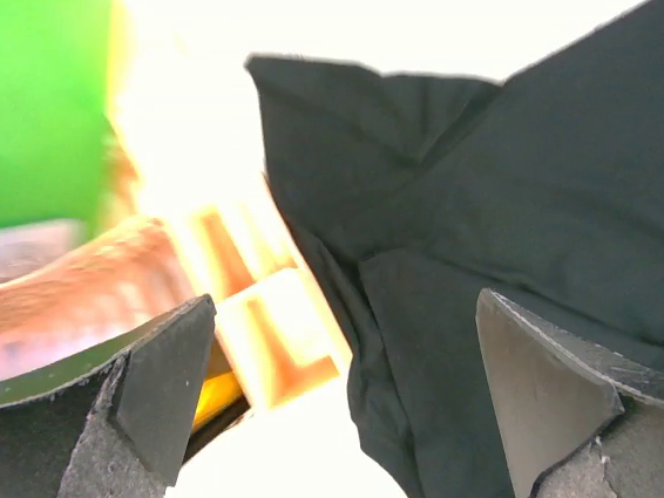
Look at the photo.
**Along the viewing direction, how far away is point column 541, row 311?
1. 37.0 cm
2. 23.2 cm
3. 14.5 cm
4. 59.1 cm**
1.

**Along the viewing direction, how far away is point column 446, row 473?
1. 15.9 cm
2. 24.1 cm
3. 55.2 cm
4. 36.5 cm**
4.

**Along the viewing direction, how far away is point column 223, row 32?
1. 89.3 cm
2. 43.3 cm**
2.

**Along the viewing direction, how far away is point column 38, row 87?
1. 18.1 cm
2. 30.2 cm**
2.

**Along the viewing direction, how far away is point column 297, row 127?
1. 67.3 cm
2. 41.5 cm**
2.

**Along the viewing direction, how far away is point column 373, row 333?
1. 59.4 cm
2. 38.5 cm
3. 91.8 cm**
2.

